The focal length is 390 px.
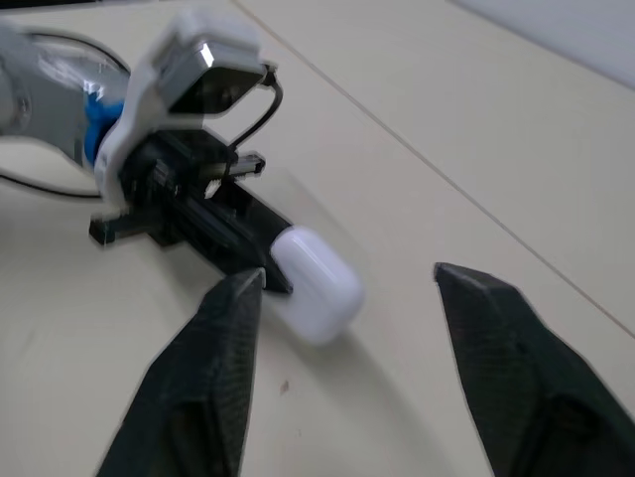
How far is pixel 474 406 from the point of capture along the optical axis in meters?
0.081

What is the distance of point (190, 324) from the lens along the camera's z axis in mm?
73

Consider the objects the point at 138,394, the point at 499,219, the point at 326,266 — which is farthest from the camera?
the point at 499,219

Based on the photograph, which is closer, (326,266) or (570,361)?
(570,361)

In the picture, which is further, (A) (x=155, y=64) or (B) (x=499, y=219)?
(B) (x=499, y=219)

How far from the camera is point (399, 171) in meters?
0.370

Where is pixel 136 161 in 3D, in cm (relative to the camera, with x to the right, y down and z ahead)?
(-8.4, -3.7, 18.1)

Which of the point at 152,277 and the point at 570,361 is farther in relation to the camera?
the point at 152,277

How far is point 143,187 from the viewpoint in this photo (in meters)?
0.183

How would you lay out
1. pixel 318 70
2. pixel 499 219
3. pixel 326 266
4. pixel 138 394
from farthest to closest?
pixel 318 70 → pixel 499 219 → pixel 326 266 → pixel 138 394

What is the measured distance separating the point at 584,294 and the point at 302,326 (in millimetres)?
246

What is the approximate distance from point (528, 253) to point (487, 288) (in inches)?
10.69

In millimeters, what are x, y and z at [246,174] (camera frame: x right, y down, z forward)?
(-42, -40, 233)

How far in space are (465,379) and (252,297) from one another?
5.1 cm

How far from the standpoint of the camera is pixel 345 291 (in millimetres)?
156

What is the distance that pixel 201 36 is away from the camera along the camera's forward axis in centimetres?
14.7

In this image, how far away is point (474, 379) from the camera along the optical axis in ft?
0.263

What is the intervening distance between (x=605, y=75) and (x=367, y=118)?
16.85 inches

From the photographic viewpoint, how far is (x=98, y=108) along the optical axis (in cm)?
20.5

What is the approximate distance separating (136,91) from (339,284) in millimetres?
124

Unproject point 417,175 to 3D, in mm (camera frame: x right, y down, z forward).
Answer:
(95, -62, 368)

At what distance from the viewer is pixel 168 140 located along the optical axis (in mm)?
180

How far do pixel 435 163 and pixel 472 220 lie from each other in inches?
3.10
